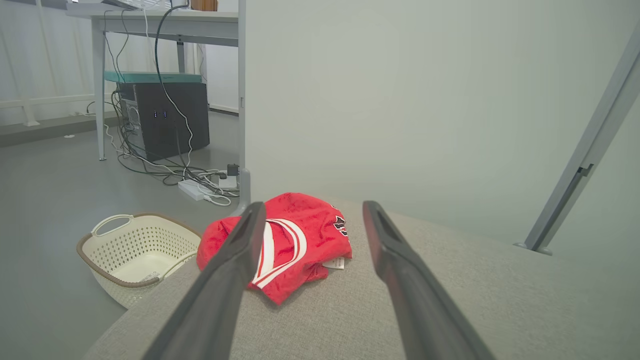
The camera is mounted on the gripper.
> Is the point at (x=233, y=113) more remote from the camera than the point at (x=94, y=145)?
Yep
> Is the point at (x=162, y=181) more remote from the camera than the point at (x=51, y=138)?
Nope
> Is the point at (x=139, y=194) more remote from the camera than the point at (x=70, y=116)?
Nope
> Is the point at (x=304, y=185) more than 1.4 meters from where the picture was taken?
Nope
